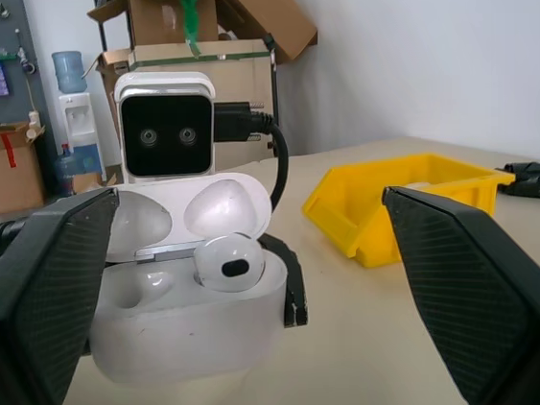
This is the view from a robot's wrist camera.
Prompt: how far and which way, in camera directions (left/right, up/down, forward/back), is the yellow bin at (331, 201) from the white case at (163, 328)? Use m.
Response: right 0.136; up 0.015; forward 0.354

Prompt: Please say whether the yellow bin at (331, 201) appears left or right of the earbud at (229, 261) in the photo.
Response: right

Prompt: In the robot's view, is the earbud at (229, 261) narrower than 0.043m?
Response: Yep.

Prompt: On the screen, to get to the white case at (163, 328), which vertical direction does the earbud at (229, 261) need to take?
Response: down

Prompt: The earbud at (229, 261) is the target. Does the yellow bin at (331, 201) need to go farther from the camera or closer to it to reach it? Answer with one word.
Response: closer

